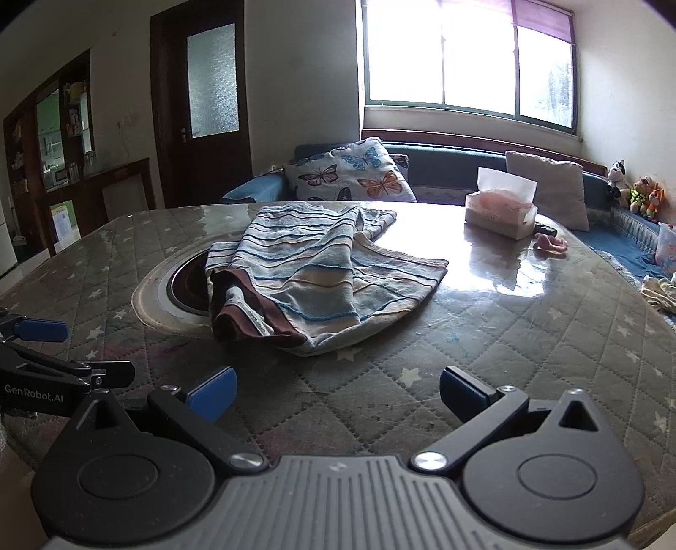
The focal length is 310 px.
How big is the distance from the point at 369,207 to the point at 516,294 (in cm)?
39.0

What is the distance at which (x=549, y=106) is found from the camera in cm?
203.4

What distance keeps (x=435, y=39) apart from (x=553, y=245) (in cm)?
261.7

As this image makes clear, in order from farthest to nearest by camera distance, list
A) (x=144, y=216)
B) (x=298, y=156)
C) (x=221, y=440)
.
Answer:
(x=298, y=156)
(x=144, y=216)
(x=221, y=440)

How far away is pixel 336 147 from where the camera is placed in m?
1.836

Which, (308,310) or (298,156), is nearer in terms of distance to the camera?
(308,310)

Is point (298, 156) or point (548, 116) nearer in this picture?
point (298, 156)

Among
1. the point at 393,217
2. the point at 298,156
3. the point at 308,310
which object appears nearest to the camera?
the point at 308,310

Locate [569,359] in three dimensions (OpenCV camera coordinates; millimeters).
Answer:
(216, 63, 232)

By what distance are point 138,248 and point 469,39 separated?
115.49 inches

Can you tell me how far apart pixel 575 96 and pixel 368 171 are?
240.7cm

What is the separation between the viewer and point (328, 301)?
0.304m

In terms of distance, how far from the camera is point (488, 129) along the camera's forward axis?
220.0cm

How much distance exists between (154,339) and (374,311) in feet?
0.737

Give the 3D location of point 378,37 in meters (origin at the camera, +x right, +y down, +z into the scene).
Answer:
(0.334, -2.197, 2.028)

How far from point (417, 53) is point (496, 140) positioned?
3.367 ft

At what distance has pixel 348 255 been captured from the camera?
347 mm

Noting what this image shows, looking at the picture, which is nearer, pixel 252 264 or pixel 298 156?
pixel 252 264

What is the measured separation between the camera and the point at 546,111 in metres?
2.060

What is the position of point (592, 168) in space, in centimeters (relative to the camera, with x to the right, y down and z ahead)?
(206.8, -101.0, 178.5)

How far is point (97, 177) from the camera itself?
1.579 m

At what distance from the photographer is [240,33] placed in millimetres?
1541

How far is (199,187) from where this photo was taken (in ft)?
7.698
